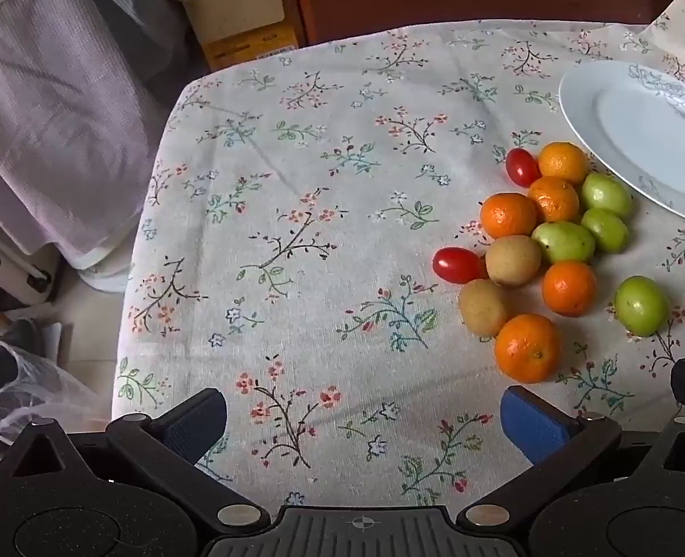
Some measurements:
How far from the camera would you say the empty white plate is?

The empty white plate sits 10.0 inches from the camera.

